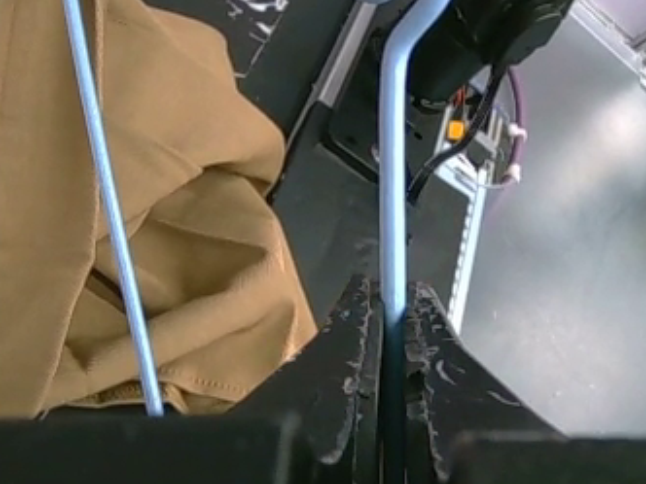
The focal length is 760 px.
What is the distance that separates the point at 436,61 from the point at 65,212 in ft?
0.865

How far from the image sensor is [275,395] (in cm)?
9.3

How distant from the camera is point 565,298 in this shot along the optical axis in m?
0.494

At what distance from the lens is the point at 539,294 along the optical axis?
0.481 meters

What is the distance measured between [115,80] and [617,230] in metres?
0.409

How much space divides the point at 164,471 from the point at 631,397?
0.503m

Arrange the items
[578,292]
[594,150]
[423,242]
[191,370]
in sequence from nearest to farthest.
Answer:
[191,370]
[423,242]
[578,292]
[594,150]

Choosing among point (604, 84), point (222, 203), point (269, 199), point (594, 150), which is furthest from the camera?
point (604, 84)

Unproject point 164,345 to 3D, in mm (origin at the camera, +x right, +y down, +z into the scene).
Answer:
(-57, 37, 288)

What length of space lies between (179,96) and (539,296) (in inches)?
10.60

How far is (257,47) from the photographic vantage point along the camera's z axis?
444 mm

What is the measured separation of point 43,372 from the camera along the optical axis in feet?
0.792

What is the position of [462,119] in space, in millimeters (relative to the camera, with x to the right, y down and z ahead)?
(100, -88, 535)

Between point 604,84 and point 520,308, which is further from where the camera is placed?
point 604,84

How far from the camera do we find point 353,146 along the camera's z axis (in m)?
0.436

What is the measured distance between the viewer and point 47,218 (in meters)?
0.257

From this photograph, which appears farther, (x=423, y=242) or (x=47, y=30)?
(x=423, y=242)

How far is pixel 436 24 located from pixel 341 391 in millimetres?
380

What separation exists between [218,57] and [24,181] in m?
0.142

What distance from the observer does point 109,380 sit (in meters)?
0.283

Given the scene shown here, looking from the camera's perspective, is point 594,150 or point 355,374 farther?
point 594,150

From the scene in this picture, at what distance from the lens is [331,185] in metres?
0.422

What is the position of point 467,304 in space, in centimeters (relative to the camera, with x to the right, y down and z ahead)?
(8.5, 3.6, 43.9)
